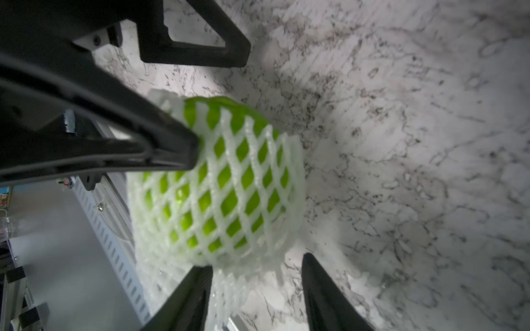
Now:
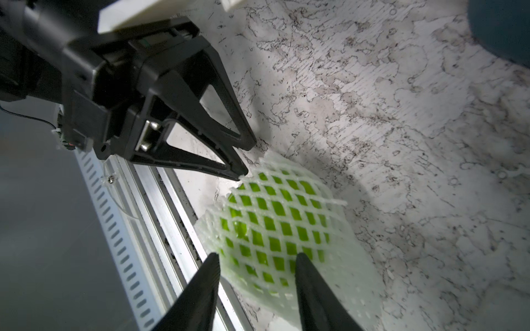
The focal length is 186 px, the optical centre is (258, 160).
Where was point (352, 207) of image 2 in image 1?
[332, 167]
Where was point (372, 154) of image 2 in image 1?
[341, 87]
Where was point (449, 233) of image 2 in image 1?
[486, 165]
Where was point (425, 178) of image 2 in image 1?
[426, 92]
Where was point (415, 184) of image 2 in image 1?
[411, 108]
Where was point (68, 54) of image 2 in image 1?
moved
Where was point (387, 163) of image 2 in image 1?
[364, 92]
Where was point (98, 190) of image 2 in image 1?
[96, 221]
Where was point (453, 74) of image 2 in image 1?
out of view
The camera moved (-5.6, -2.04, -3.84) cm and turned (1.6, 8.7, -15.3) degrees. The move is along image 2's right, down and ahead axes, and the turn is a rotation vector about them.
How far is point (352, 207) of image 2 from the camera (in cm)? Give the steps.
Same point in image 1: (332, 167)
Lens distortion: small
Without the rotation = (332, 167) rotated by (-1.6, -8.7, 15.3) degrees = (297, 187)
Parallax in x = 297 - 352 = -55 px
Pixels from centre = 297 - 258 = 39 px
Depth = (focal length * move right - pixels from centre * move ahead) / parallax = (186 * (-5.6) - 39 * (-3.84)) / (-55) = (-1041.6 - (-149.76)) / (-55) = -891.84 / (-55) = 16.2 cm
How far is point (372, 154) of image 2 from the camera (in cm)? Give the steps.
Same point in image 1: (341, 87)
Lens distortion: small
Without the rotation = (341, 87) rotated by (-1.6, -8.7, 15.3) degrees = (323, 116)
Parallax in x = 323 - 372 = -49 px
Pixels from centre = 323 - 258 = 65 px
Depth = (focal length * move right - pixels from centre * move ahead) / parallax = (186 * (-5.6) - 65 * (-3.84)) / (-49) = (-1041.6 - (-249.6)) / (-49) = -792 / (-49) = 16.2 cm
